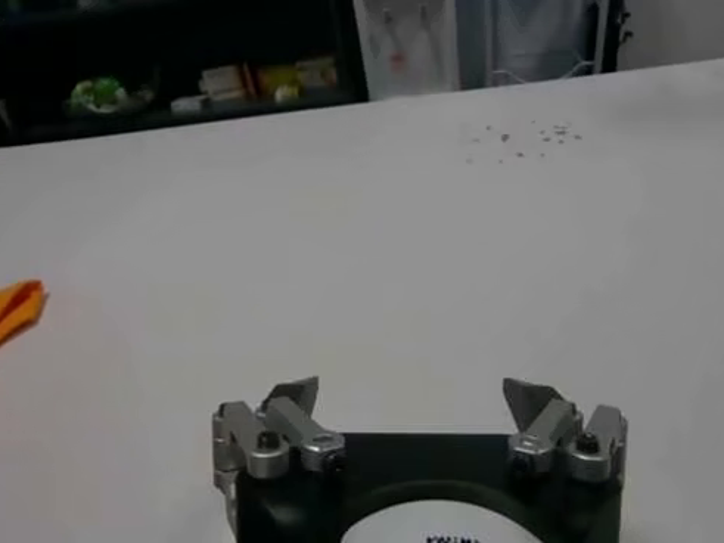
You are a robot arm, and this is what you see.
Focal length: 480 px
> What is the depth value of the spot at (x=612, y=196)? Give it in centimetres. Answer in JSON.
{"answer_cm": 37.4}
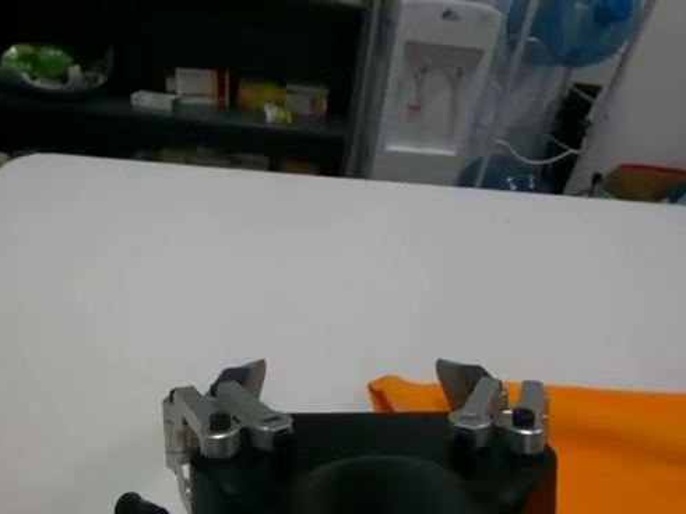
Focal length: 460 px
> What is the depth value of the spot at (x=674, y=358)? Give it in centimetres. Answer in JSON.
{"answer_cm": 31.0}
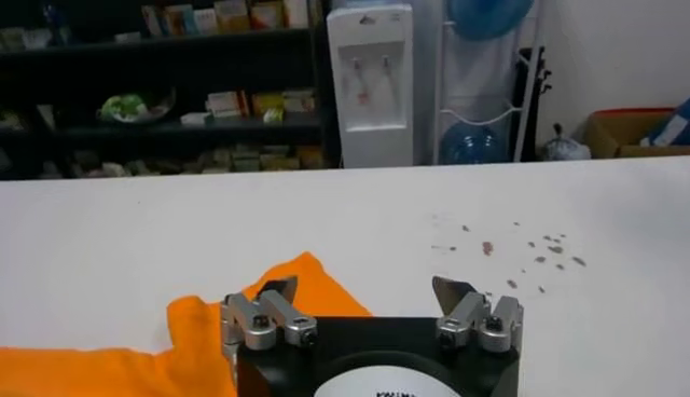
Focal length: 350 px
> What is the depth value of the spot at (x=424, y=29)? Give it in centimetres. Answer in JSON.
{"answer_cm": 153.6}
